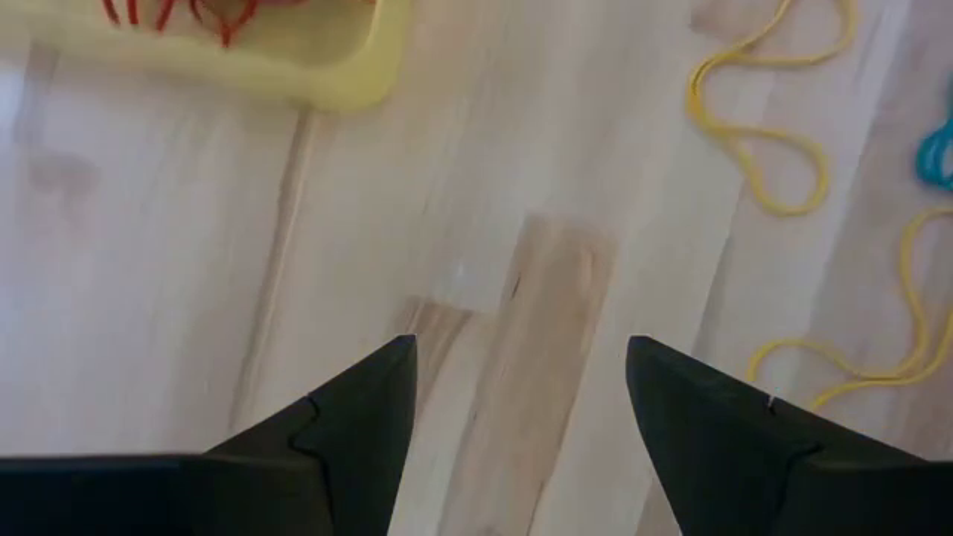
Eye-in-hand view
Calculate the end-effector-frame translation, excluding approach, that aligns the gripper with the translucent yellow plastic bin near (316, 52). Measure in millimeters. Answer: 79 mm left, then 73 mm up.
I need the approach-axis distance from the fingertips to the translucent yellow plastic bin. Measure in millimeters. Answer: About 124 mm.
